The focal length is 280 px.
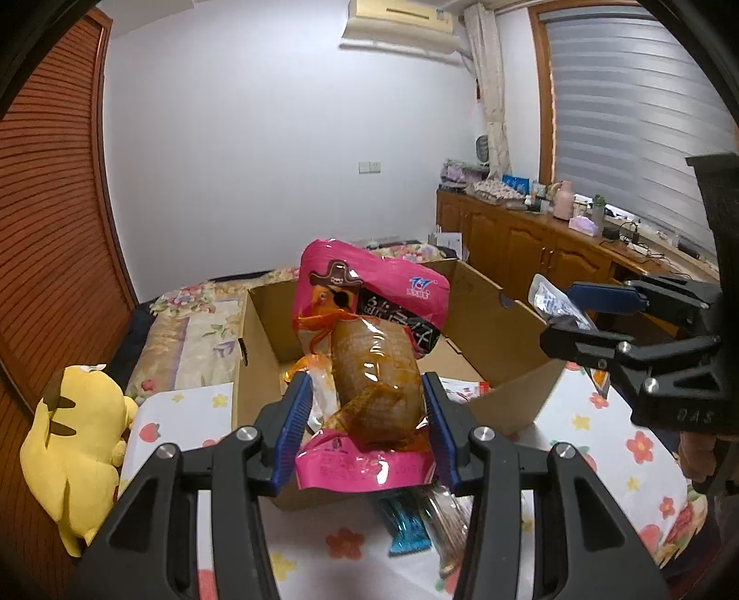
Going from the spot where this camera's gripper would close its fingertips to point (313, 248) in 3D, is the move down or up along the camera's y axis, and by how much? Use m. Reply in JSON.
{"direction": "up", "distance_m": 0.062}

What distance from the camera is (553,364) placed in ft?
0.696

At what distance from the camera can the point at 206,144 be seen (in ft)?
4.772

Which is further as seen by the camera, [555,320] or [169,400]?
[169,400]

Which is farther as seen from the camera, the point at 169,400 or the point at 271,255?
the point at 271,255

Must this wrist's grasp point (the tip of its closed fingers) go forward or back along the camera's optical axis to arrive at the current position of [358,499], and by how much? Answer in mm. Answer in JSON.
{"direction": "forward", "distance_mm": 99}

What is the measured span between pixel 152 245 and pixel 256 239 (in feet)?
2.765

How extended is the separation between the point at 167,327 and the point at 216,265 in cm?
116.8

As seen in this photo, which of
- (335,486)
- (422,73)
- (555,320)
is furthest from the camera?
(422,73)

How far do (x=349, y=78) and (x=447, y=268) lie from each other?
1942 mm

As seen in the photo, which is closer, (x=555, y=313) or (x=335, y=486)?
(x=335, y=486)

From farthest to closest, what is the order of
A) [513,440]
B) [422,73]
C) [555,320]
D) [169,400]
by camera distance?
[422,73]
[169,400]
[513,440]
[555,320]

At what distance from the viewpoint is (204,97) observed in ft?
4.162

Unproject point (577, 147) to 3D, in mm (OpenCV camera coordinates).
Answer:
(1372, -1041, 1253)

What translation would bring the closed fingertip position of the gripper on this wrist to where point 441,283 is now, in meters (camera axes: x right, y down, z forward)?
(0.038, -0.047, 0.012)

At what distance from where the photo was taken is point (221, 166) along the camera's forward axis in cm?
157.5

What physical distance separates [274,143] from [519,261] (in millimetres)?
1770

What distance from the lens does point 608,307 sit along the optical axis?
0.445 feet

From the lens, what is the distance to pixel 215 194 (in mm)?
1652

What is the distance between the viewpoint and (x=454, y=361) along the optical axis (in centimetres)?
40.2

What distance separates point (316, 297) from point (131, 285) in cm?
128.8

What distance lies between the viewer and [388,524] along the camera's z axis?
0.206m

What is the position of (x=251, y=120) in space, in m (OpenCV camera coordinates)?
(-0.781, -1.246, 1.488)

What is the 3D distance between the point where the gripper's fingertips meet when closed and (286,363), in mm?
302

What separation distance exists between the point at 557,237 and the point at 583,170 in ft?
2.144

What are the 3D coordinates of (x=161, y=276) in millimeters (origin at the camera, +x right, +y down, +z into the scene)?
(-1586, -229, 1763)

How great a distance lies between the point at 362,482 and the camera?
8.4cm
